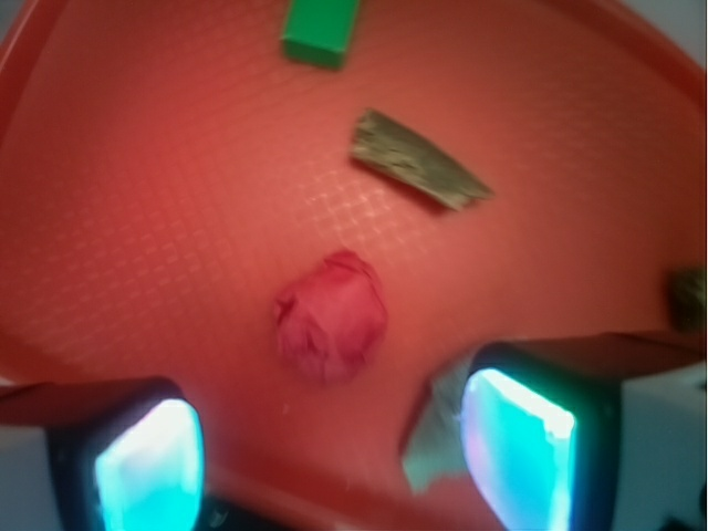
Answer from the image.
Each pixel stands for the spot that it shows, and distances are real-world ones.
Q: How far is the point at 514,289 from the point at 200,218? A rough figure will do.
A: 158 millimeters.
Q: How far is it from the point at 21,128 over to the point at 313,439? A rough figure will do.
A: 217 millimeters.
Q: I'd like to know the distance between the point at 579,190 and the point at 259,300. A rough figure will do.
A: 171 millimeters.
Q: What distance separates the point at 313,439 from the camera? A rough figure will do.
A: 173 millimeters.
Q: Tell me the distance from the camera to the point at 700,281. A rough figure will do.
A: 158 millimeters.
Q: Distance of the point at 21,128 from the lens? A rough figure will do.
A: 173 millimeters.
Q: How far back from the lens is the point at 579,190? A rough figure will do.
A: 182 millimeters.
